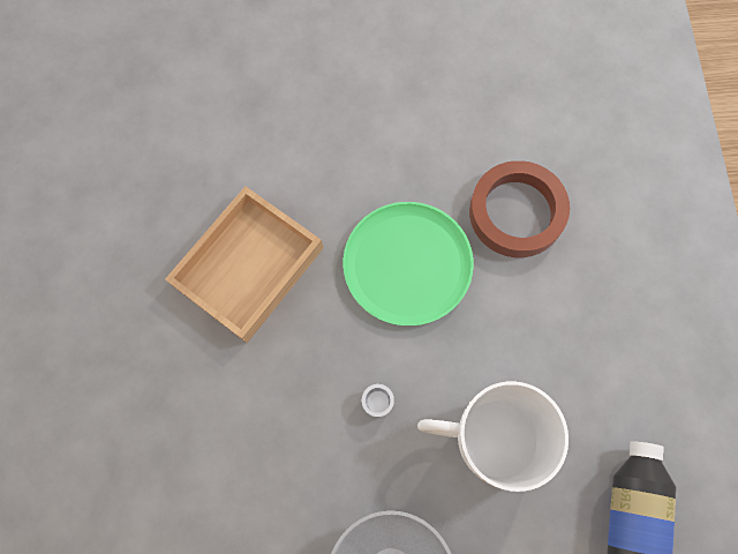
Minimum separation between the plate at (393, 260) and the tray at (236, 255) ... 0.025 meters
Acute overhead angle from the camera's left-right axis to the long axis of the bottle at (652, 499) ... 79 degrees
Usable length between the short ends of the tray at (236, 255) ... 0.120 meters
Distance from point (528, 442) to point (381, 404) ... 0.154 meters
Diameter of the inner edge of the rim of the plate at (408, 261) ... 0.136 meters
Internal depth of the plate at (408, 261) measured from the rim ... 0.009 meters
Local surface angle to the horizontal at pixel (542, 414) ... 85 degrees
